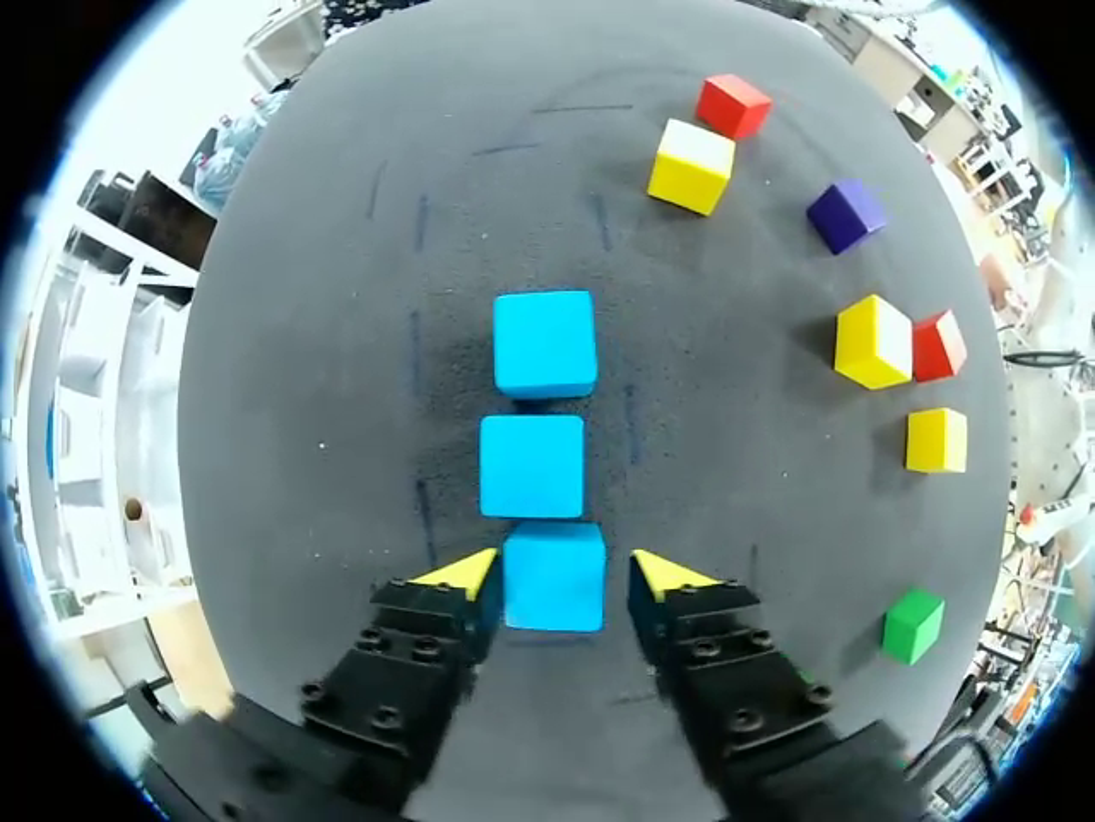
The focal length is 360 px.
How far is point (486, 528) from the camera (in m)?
0.13
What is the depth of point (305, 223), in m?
0.15
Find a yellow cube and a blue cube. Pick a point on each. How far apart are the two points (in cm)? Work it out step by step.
Yellow cube: pixel (693, 163), depth ~ 11.2 cm
Blue cube: pixel (544, 346), depth ~ 10.6 cm
Offset in the image plane ~ 10.0 cm
Depth offset = 11.2 - 10.6 = 0.6 cm
Total distance = sqrt(offset in the image plane**2 + depth offset**2) = sqrt(10.0**2 + 0.6**2) = 10.0 cm
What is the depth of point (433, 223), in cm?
14.5
